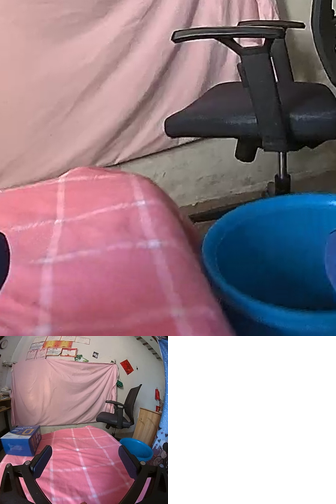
further back: the blue bucket at (314, 274) or the point at (159, 321) ... blue bucket at (314, 274)
further back: the point at (282, 271) or the point at (211, 190) ... point at (211, 190)
the point at (26, 66) camera range (meters) ... 1.21
the point at (208, 68) → the blue bucket at (314, 274) length (meters) ... 0.94
the point at (97, 41) camera depth (meters) ... 1.23
the point at (142, 23) depth (from camera) (meters) ... 1.23
estimated depth of the point at (208, 68) (meters) ... 1.30
